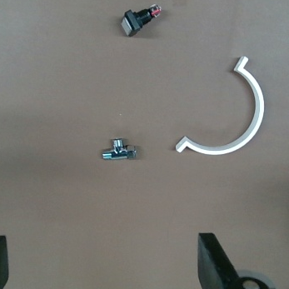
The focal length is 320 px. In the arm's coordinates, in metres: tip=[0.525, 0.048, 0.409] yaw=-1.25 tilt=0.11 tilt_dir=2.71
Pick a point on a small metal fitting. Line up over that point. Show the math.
Small metal fitting: at (121, 151)
Where the gripper would land: (137, 114)
Error right in the image ~ -0.027 m
Error up in the image ~ -0.064 m
Image right, in the arm's axes = (cos(yaw), sin(yaw)) = (cos(-1.25), sin(-1.25)) = (0.315, -0.949)
Image up, in the arm's axes = (-sin(yaw), cos(yaw)) = (0.949, 0.315)
Move = error right * image right + error up * image up = -0.027 * (0.315, -0.949) + (-0.064) * (0.949, 0.315) = (-0.069, 0.005) m
New position = tip + move = (0.525, 0.048) + (-0.069, 0.005) = (0.456, 0.053) m
Length of the move = sqrt((-0.069)**2 + 0.005**2) = 0.069 m
Lined up before the move (within 0.02 m)? 0.069 >= 0.02, so no
